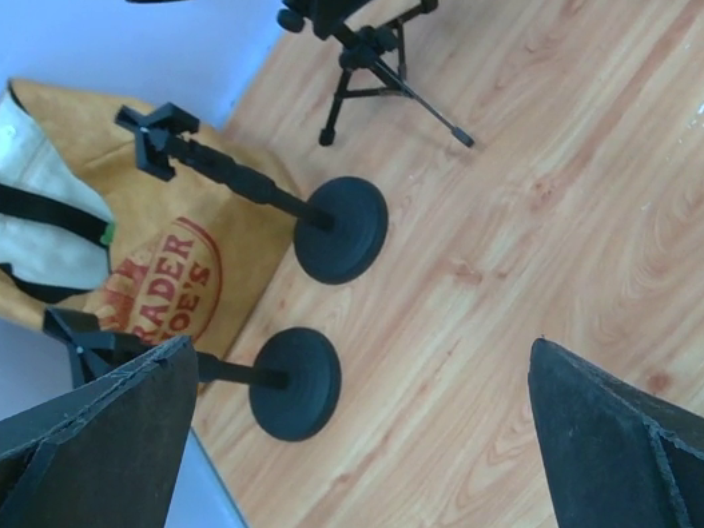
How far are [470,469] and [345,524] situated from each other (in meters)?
0.13

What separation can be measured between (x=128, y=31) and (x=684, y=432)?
711 mm

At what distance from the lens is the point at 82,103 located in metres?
0.59

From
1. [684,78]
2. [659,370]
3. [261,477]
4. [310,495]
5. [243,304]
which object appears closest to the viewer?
[659,370]

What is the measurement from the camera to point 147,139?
0.41m

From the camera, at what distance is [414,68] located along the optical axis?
1.908 feet

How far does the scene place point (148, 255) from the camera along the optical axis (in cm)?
53.2

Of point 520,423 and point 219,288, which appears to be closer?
point 520,423

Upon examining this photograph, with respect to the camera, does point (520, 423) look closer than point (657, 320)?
No

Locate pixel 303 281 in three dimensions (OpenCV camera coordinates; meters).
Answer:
(-0.049, 0.018, 0.597)

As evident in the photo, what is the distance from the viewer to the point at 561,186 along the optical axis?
456 millimetres

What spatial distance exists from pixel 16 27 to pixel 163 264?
0.997ft

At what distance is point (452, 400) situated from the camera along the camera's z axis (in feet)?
1.52

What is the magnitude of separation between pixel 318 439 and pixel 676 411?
0.46m

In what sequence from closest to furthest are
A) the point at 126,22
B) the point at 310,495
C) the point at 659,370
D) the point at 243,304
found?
the point at 659,370, the point at 310,495, the point at 243,304, the point at 126,22

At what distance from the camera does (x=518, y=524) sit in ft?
1.33

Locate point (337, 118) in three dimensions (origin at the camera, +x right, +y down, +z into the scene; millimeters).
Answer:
(-15, -150, 601)

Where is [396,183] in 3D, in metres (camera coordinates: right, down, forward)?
(0.043, -0.077, 0.559)

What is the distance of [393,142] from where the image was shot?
574 millimetres

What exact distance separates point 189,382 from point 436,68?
0.49m

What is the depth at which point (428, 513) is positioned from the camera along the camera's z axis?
448mm

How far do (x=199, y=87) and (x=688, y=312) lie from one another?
24.12 inches

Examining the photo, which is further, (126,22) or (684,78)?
(126,22)
